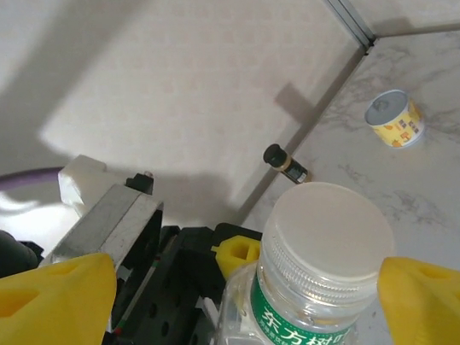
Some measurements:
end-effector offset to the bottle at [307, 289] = right: 0.018 meters, down: 0.009 meters, forward: 0.002 meters
